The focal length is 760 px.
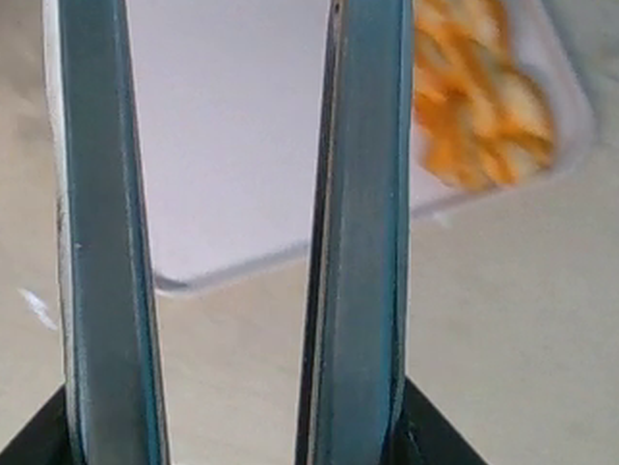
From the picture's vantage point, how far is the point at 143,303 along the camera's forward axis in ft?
0.27

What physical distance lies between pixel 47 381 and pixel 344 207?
0.39 metres

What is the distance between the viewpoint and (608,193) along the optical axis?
1.379ft

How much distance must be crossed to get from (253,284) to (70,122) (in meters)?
0.35

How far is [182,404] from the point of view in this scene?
1.396 feet

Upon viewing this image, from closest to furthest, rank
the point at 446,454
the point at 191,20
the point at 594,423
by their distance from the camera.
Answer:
the point at 446,454
the point at 594,423
the point at 191,20

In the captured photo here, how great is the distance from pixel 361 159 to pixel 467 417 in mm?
344

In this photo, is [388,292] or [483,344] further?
[483,344]

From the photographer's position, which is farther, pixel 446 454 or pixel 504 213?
pixel 504 213

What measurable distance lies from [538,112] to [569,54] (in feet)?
0.17

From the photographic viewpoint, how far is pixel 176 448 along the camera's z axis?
42.2 centimetres

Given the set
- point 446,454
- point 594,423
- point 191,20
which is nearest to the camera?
point 446,454

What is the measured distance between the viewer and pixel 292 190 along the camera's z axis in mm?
436

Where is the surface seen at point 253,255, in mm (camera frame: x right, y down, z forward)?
(-32, 13, 433)

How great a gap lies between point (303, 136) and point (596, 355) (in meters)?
0.19

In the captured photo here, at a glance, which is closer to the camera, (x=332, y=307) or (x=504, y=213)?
(x=332, y=307)

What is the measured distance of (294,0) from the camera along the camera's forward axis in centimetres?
45.5

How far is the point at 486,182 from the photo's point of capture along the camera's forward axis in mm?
406

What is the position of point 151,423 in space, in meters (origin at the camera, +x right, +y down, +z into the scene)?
(-0.017, 0.020, 0.081)

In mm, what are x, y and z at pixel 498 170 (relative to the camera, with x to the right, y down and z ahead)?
(97, -33, 404)

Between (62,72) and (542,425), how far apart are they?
1.213 feet

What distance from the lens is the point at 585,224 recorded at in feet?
1.37

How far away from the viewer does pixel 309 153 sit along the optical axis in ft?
1.44
